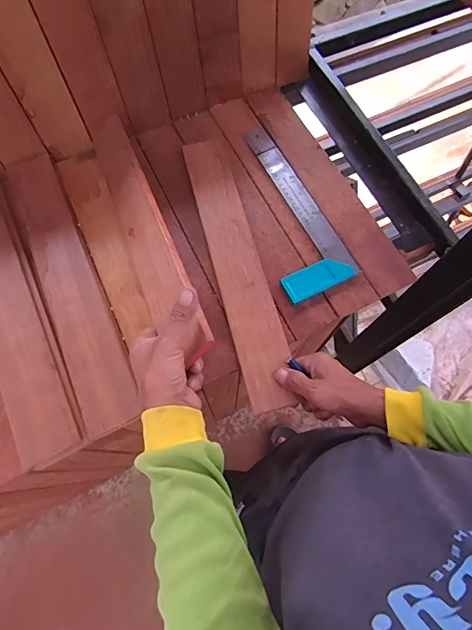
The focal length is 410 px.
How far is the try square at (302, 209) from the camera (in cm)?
61.3
